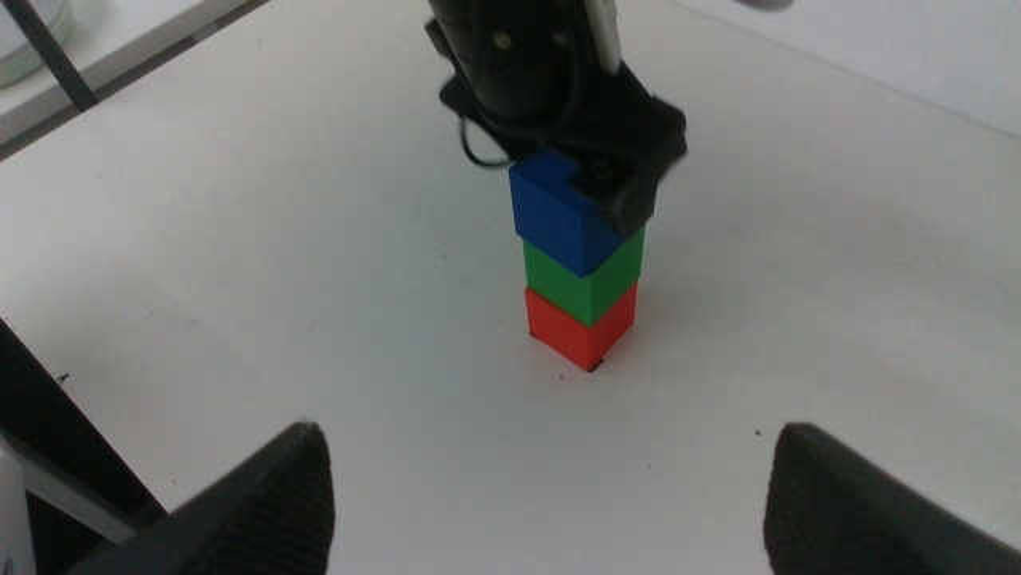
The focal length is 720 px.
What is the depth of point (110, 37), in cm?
73.9
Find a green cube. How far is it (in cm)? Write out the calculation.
Pixel: (583, 296)
Edges: (529, 287), (638, 275)
Size in the image = sqrt((638 - 529)^2 + (287 - 275)^2) = 110 px
Physical size: about 6.6 cm
Depth = focal length * physical size / size in the image = 720 * 6.6 / 110 = 43.2 cm
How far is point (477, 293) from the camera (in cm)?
51.0
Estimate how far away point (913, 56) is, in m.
0.560
